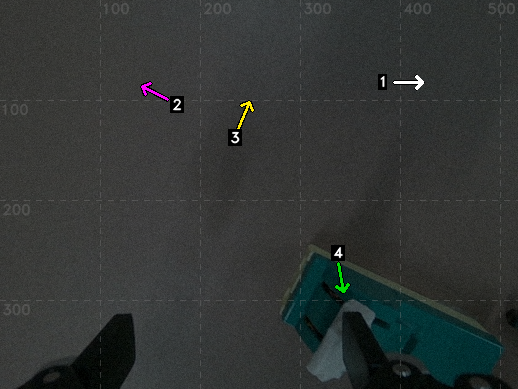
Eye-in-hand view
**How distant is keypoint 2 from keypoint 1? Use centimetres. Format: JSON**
{"result_cm": 16.3}

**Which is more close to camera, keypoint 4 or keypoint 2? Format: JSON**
{"result": "keypoint 4"}

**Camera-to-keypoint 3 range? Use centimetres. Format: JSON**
{"result_cm": 20.6}

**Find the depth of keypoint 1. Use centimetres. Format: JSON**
{"result_cm": 20.1}

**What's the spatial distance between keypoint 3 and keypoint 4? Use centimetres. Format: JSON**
{"result_cm": 11.7}

